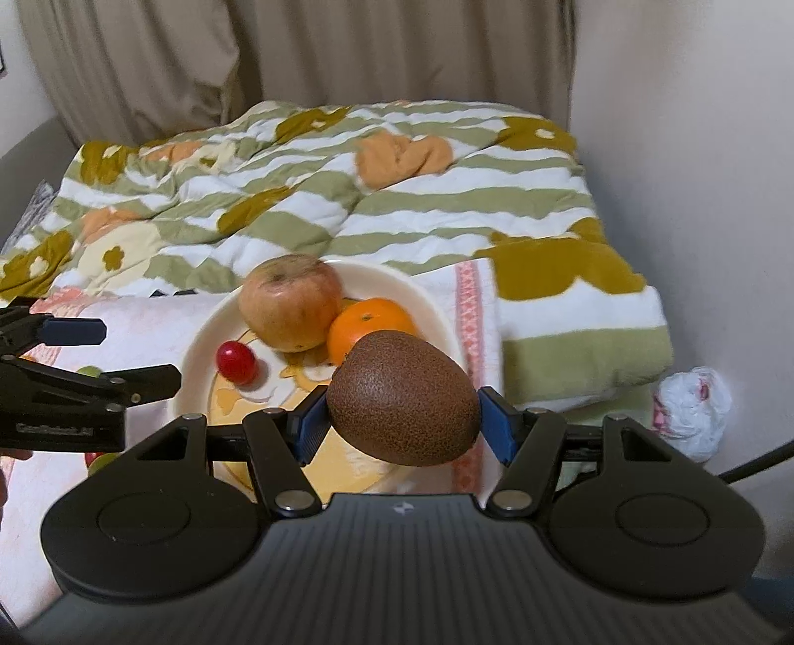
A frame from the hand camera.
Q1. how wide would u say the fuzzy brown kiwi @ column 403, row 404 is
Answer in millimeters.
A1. 53 mm

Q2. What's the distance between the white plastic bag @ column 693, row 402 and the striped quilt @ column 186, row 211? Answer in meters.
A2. 1.11 m

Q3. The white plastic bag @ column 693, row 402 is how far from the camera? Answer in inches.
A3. 18 in

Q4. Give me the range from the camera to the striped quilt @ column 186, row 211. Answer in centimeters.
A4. 77 cm

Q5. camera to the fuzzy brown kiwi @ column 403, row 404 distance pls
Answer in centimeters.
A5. 11 cm

